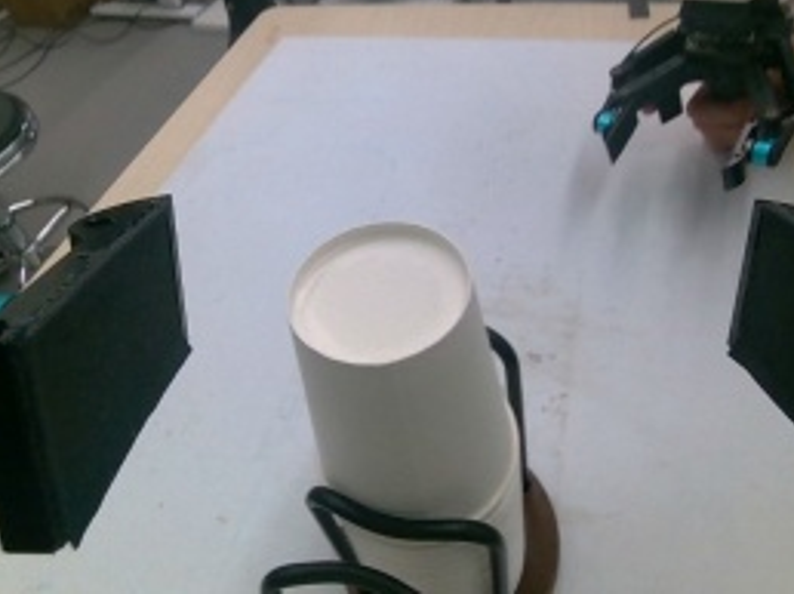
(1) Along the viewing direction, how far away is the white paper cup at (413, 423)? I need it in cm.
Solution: 18.9
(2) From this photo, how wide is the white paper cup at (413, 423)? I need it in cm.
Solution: 5.6
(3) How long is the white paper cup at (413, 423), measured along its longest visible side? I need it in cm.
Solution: 9.4
